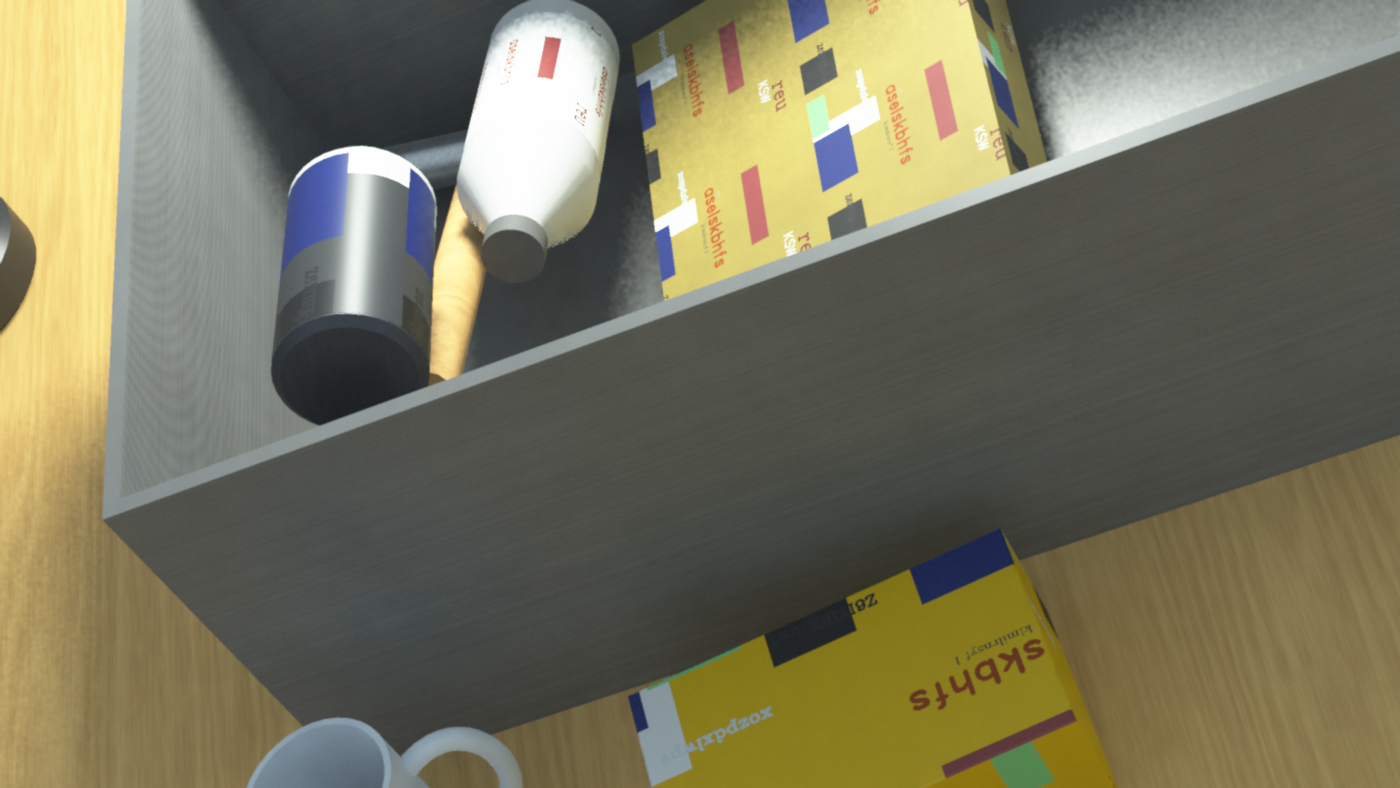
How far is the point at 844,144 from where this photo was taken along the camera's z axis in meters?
1.35

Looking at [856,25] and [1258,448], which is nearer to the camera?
[1258,448]

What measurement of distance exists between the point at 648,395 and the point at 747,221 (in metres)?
0.23

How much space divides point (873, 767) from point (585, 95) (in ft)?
1.34

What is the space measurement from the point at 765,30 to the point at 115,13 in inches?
20.86

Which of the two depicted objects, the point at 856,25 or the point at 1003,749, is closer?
the point at 1003,749

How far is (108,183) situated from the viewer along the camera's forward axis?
1684 millimetres

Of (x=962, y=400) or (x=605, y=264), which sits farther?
(x=605, y=264)

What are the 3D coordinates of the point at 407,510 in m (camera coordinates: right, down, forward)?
(-0.121, 0.048, 1.199)

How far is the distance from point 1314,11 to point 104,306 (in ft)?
2.24

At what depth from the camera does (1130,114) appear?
1.39m

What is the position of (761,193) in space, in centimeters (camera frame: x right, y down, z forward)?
(2.9, -9.5, 137.0)

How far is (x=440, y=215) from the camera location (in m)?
1.55

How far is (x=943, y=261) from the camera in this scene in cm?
111.8

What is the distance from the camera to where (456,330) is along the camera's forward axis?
129.2 centimetres

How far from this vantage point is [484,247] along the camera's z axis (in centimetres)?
133.6

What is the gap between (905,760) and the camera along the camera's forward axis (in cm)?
114.7
